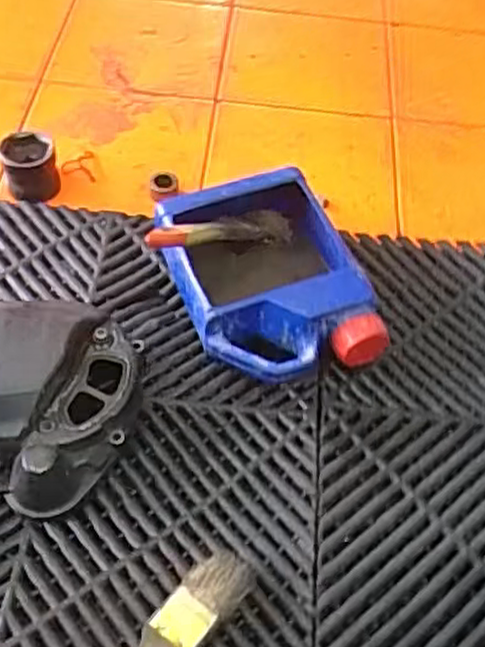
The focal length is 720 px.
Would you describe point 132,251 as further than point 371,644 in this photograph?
Yes

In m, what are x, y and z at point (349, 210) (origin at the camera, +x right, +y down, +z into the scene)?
(0.107, -0.112, 0.726)

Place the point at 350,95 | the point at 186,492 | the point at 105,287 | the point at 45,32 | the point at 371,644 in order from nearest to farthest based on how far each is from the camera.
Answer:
the point at 371,644, the point at 186,492, the point at 105,287, the point at 350,95, the point at 45,32

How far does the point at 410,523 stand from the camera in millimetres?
526

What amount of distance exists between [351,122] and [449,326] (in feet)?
0.89

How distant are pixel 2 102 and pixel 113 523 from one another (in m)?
0.49

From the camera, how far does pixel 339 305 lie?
1.848 feet

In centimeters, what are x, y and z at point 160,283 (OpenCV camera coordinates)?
(-7.4, -3.5, 65.3)

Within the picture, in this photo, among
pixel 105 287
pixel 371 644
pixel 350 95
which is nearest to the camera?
pixel 371 644

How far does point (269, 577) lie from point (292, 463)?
88mm

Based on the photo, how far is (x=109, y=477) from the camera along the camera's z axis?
1.755 feet

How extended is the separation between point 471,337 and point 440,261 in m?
0.08

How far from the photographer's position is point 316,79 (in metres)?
0.86

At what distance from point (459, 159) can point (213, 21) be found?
358mm

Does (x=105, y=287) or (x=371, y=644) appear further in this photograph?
(x=105, y=287)

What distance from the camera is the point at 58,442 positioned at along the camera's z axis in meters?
0.51

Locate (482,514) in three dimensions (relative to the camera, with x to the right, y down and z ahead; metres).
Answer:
(0.179, 0.142, 0.535)

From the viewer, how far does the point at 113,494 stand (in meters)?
0.53

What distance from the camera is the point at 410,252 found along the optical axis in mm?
672

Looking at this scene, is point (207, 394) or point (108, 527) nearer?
point (108, 527)

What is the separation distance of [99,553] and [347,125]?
513mm

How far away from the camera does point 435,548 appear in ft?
1.70

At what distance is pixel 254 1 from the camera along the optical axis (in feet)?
3.07
